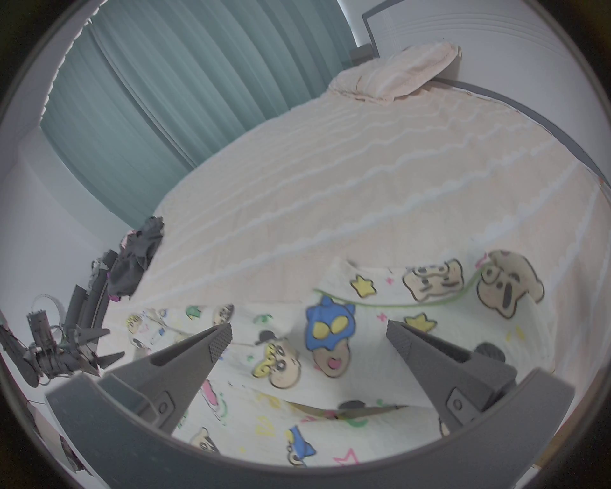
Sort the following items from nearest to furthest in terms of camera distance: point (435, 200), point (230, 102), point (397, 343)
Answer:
1. point (397, 343)
2. point (435, 200)
3. point (230, 102)

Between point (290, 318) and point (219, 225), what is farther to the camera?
point (219, 225)

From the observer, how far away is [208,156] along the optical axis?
128.9cm

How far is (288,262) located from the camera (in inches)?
7.50

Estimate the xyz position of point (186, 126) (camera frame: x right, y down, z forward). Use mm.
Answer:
(-1024, -1017, 1027)

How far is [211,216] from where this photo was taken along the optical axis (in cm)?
36.8

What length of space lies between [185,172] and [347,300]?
1.903 m

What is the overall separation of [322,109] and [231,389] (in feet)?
2.714

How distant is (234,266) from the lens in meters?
0.228

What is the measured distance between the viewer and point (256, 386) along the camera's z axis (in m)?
0.102

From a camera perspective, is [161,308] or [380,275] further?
[161,308]

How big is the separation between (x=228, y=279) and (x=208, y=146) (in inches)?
61.60

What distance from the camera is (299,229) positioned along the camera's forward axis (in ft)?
0.697

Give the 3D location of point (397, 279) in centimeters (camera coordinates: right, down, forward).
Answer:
(8.0, 3.0, 12.9)

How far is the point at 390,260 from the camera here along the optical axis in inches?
5.58

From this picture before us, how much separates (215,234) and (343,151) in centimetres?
29.7

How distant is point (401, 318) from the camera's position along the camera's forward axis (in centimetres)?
9.8

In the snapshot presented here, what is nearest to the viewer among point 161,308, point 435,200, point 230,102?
point 435,200

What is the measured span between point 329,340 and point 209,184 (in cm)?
67.6

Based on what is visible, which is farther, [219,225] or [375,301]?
[219,225]

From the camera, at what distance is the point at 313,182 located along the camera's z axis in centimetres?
25.8

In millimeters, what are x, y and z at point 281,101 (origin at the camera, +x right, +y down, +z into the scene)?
(-185, -1138, 1044)

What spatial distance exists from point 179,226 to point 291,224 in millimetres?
459
